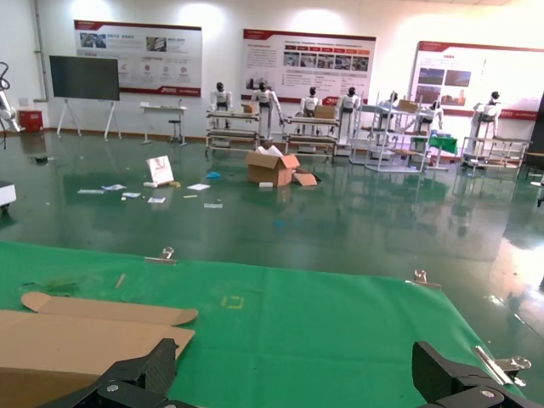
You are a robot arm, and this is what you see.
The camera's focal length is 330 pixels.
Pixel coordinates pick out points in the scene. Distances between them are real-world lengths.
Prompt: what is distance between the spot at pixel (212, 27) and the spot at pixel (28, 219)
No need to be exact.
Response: 5.0 m

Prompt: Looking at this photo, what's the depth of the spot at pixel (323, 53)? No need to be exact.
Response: 6.4 m

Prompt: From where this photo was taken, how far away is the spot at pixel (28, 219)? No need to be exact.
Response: 2.9 m

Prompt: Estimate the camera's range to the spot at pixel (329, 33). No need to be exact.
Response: 6.3 m

